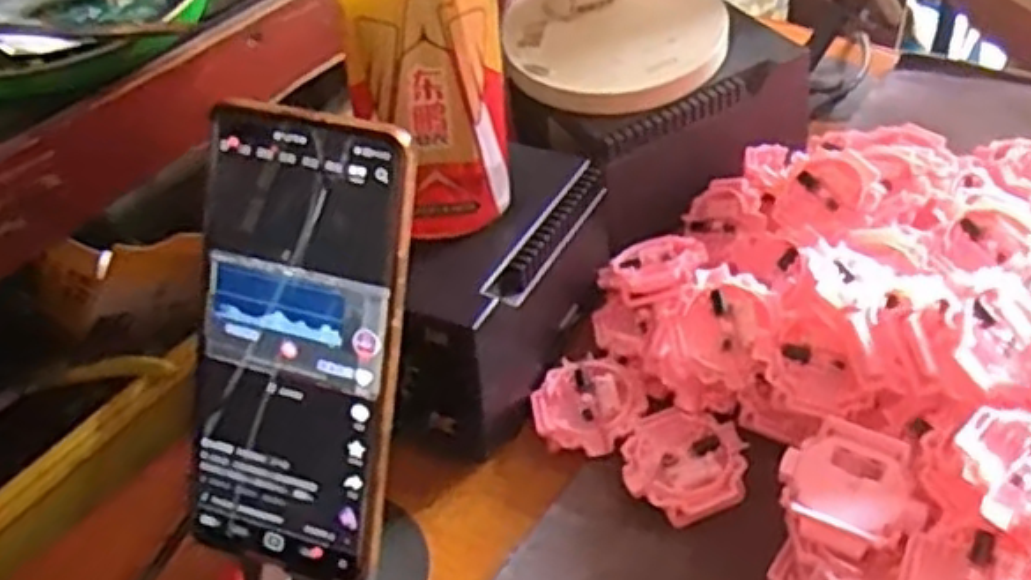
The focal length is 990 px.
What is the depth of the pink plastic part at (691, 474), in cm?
43.4
